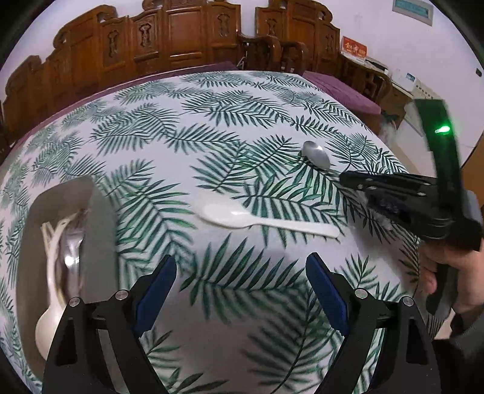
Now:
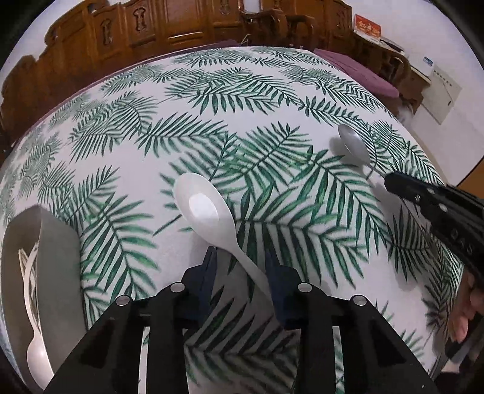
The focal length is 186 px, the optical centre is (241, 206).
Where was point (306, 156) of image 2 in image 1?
[297, 158]
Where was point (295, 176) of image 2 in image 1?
[290, 170]
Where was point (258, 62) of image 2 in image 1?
[256, 86]
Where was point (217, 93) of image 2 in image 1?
[227, 111]
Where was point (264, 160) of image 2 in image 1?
[267, 159]
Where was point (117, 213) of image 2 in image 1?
[156, 192]
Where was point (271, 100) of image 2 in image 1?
[269, 118]
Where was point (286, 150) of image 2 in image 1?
[282, 153]
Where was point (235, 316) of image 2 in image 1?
[256, 259]
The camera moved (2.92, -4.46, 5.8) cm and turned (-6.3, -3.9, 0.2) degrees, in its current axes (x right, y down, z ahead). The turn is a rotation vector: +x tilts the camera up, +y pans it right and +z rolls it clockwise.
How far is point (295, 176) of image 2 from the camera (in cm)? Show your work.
In image 1: (290, 170)
Lens distortion: small
With the camera's turn undone = (290, 170) rotated by (6.3, 3.9, -0.2) degrees = (305, 147)
Disparity in y = 147 − 176 = -29 px
Pixels from centre = 147 − 206 = -59 px
Depth = (focal length × move down − pixels from centre × move ahead) ÷ disparity = (186 × (-4.46) − (-59) × 5.8) ÷ (-29) = (-829.56 − (-342.2)) ÷ (-29) = -487.36 ÷ (-29) = 16.8 cm
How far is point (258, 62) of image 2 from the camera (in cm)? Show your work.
In image 1: (256, 86)
Lens distortion: too large to triangulate
Depth by eye ≈ 30.9 cm
